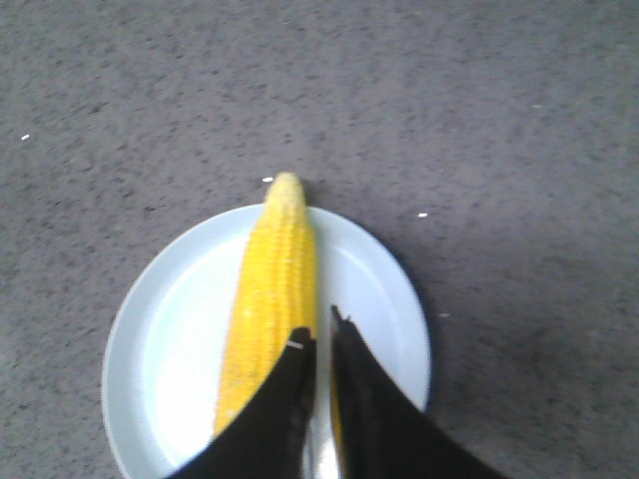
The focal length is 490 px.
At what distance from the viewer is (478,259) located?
0.288 meters

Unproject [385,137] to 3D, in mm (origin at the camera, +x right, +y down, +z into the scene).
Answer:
(45, -59, 321)

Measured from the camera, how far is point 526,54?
12.72 inches

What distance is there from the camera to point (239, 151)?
334 mm

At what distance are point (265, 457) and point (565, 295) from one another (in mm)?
255

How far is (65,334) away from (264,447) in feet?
0.956

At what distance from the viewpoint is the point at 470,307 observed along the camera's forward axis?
0.923 feet

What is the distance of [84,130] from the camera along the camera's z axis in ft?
1.169

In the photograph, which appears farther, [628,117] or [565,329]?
[628,117]

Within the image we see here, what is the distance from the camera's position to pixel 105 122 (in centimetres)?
35.6

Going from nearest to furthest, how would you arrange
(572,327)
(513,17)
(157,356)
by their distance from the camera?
(572,327), (157,356), (513,17)

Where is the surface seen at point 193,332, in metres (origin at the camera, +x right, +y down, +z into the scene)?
(-0.075, 0.064, 0.299)

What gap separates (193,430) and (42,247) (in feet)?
0.530

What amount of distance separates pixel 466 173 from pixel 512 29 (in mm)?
108

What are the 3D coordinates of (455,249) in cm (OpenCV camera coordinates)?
(8.3, 1.3, 29.2)

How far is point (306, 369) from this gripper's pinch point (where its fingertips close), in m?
0.026

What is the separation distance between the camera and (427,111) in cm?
32.2

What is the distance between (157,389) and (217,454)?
0.813 ft

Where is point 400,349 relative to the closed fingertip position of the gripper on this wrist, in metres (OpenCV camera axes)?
(0.043, 0.035, 0.154)

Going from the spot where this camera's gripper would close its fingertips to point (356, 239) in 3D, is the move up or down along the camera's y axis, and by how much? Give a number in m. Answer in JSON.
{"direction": "up", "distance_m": 0.025}

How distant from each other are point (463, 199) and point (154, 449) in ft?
0.759

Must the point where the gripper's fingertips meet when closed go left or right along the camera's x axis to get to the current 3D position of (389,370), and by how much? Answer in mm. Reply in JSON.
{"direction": "right", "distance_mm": 38}

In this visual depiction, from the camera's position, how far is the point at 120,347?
0.951 ft

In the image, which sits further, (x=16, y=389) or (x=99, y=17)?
(x=99, y=17)

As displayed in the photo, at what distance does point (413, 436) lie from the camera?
7.0cm

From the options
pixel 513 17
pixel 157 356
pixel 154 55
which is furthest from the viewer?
pixel 154 55
